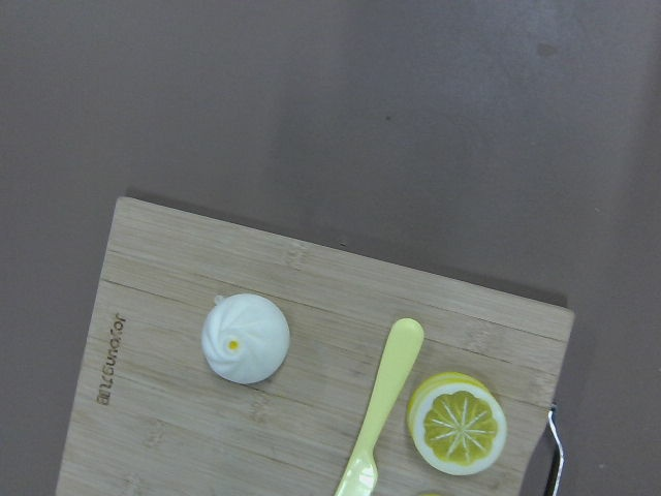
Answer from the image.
### Which one's nearer, the spot at (386, 272) or the spot at (75, 373)? Reply in plain English.
The nearer one is the spot at (386, 272).

### What's nearer the camera in this picture, the spot at (573, 39) or the spot at (56, 105)? Reply in plain English.
Going with the spot at (573, 39).

### Tell me how far into the scene the spot at (134, 469) sits, measured from the camera. Reply in plain English.
It's roughly 354 mm from the lens.

### Depth estimate for the spot at (105, 264), please. Reply in plain English.
Approximately 357 mm.

### how far away is the spot at (18, 96) from the camera in this shot
Reply in plain English.
Roughly 386 mm.

